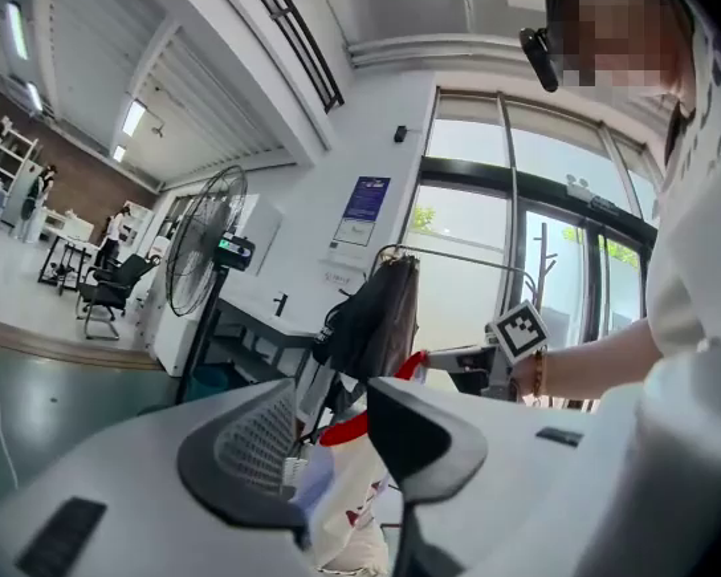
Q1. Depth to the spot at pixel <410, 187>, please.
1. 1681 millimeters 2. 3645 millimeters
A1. 1

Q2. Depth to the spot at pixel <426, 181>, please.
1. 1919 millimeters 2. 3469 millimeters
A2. 1

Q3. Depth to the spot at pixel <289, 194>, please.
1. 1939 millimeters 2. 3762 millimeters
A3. 1

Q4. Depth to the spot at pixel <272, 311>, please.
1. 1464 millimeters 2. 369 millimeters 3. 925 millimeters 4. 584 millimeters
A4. 1

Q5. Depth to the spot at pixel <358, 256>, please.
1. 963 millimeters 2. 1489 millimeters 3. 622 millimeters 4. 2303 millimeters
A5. 2

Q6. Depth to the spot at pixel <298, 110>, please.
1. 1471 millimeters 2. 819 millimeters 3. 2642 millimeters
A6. 1

